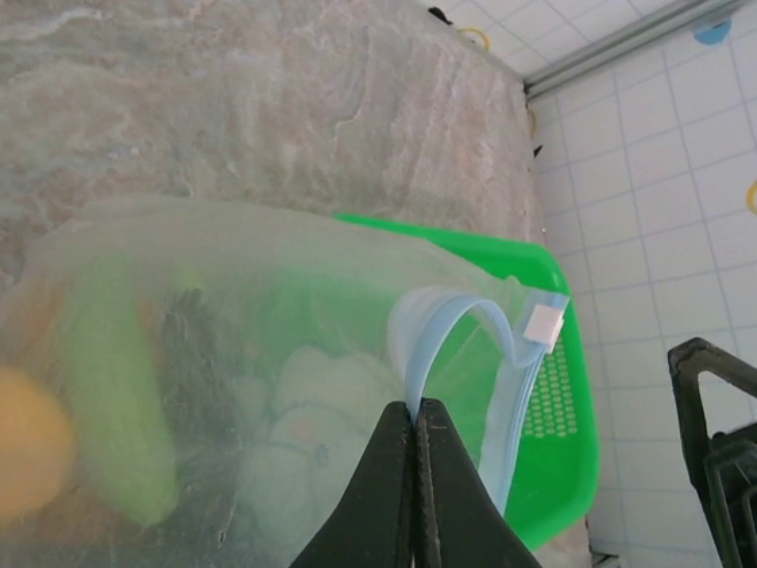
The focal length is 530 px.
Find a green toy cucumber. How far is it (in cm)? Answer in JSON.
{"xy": [114, 393], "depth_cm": 27.7}
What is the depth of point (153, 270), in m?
0.303
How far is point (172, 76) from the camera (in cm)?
40.0
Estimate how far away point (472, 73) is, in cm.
74.2
